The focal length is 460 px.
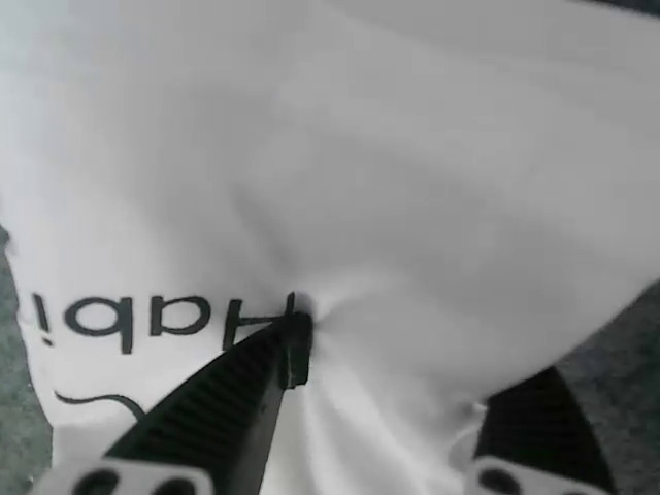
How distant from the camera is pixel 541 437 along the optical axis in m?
0.103

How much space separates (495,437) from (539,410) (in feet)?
0.051

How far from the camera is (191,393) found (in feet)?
0.371

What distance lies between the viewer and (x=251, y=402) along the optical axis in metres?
0.115

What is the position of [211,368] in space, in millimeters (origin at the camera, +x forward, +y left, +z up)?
(123, 34, -32)

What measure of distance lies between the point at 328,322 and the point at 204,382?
0.168 ft

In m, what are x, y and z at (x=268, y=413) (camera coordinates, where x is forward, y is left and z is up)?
(0.123, 0.019, -0.044)

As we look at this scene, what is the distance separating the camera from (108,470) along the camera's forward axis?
8.6cm

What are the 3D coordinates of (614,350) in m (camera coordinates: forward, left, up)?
(0.114, -0.067, -0.025)

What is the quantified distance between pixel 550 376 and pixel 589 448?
0.025m

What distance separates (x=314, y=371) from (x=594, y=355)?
0.087 meters

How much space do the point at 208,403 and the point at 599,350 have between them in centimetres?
9.6

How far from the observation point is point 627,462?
133mm

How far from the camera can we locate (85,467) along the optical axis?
8.6cm

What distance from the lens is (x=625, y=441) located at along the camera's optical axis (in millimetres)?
129

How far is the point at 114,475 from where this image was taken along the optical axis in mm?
86

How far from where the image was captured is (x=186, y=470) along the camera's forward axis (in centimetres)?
8.7
